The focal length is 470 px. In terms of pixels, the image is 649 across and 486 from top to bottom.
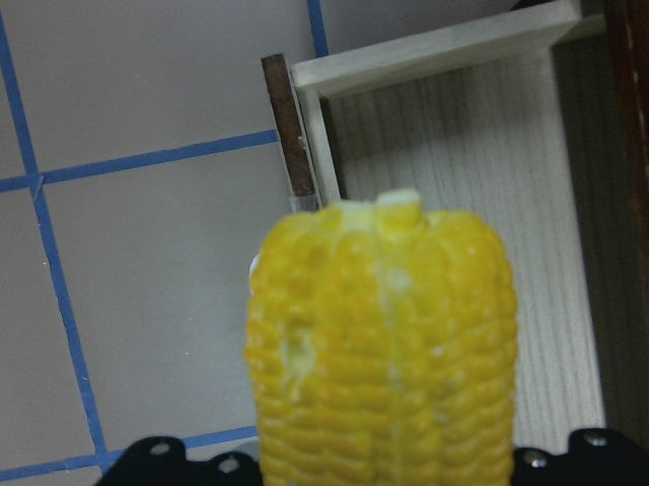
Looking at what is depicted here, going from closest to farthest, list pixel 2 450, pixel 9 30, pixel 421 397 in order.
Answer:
pixel 421 397, pixel 9 30, pixel 2 450

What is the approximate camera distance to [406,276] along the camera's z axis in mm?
88

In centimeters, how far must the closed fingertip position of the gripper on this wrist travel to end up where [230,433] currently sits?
27.6

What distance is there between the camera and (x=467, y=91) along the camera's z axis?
259 mm

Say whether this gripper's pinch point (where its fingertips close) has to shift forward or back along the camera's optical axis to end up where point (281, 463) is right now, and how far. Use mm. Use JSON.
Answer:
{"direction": "back", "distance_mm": 62}

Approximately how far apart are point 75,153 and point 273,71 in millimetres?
257

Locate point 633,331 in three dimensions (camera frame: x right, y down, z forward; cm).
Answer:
(18.3, 5.2, 28.1)

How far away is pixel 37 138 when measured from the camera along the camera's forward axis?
36.6cm

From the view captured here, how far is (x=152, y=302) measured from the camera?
384mm

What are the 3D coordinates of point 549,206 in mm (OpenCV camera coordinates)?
(128, -23, 272)

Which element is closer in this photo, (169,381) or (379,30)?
(379,30)

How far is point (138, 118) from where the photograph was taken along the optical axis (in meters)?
0.37

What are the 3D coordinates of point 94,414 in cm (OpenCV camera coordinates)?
(-19.5, 14.3, 39.3)

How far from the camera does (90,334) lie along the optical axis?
0.39 meters

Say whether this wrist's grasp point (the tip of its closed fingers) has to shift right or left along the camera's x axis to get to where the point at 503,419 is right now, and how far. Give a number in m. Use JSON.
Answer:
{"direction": "right", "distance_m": 0.024}

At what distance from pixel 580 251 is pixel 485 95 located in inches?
4.24

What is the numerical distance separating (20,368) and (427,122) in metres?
0.37

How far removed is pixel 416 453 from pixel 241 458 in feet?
0.14

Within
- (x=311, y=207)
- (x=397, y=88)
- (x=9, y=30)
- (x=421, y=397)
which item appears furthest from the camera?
(x=9, y=30)

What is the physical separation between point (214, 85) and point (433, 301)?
0.33 m

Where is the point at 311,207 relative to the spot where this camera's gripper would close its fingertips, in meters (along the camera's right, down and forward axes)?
(-0.019, -0.073, 0.031)

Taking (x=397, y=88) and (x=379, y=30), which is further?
(x=379, y=30)

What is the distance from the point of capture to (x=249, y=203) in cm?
37.8

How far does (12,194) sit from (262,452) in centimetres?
36.7

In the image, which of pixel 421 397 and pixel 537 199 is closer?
pixel 421 397

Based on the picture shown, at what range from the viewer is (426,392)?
0.289 ft

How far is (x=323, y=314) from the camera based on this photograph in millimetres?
89
